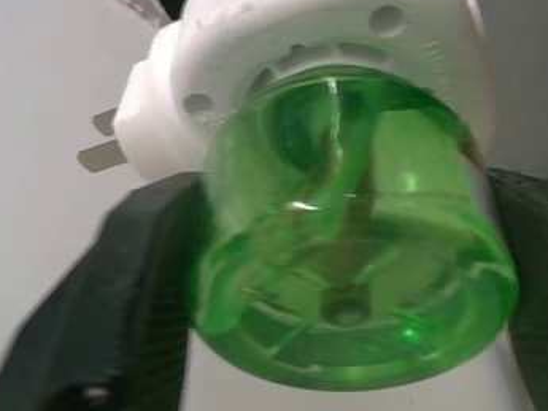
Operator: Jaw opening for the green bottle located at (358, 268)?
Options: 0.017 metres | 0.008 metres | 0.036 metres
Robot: 0.036 metres
